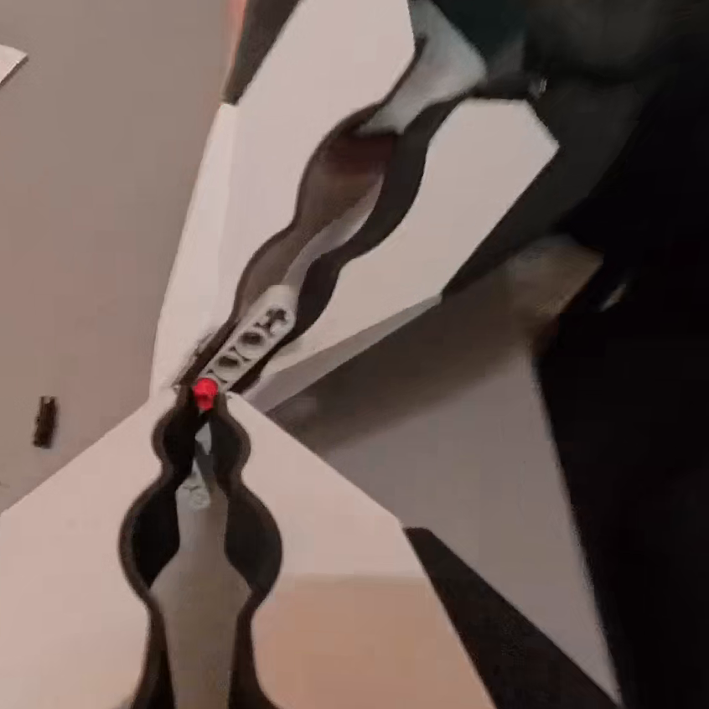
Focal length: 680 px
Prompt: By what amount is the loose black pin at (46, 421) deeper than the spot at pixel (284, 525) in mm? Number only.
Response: 91

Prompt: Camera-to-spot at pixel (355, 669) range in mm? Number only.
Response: 73

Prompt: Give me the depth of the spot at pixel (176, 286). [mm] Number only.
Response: 147

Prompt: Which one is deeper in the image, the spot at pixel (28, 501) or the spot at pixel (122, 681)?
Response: spot at pixel (28, 501)

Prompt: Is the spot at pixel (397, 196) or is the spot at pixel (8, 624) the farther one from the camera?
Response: spot at pixel (397, 196)

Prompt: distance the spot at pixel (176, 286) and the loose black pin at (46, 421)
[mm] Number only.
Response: 73

